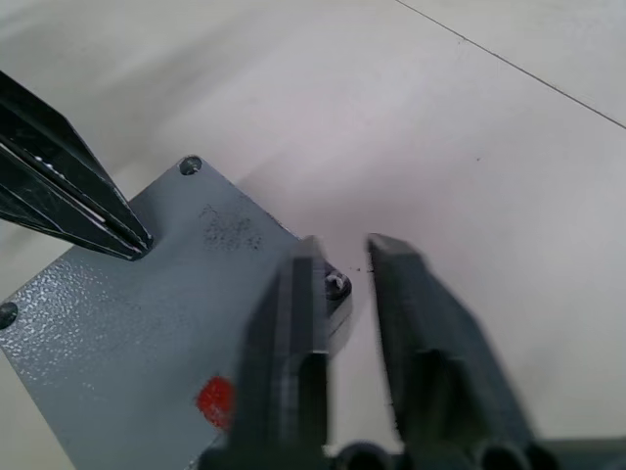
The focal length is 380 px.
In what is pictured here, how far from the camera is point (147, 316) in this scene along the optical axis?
104 millimetres

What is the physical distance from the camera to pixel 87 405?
9.2 centimetres

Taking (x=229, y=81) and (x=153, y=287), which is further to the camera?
(x=229, y=81)

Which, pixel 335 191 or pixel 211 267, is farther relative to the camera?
pixel 335 191

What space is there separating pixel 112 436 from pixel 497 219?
15.2 cm

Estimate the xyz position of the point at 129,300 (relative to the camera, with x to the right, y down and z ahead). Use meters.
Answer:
(-0.051, 0.019, 0.106)

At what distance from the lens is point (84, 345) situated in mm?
101

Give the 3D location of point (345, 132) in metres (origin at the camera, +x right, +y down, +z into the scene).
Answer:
(0.016, -0.049, 0.189)

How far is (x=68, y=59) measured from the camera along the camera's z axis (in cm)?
23.1

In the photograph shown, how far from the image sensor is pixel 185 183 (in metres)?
0.118

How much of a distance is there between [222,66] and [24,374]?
0.182 metres

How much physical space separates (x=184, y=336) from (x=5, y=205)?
6.0 centimetres

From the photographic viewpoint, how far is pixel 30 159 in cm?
10.1

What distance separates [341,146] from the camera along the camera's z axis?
185 millimetres

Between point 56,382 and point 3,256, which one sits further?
point 3,256

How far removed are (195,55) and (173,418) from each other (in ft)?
0.674

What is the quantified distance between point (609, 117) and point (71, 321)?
236mm

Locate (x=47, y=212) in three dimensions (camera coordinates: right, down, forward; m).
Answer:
(-0.072, -0.005, 0.102)

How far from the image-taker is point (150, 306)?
10.5cm

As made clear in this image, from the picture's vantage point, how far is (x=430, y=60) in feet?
0.682

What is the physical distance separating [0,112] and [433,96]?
6.99 inches
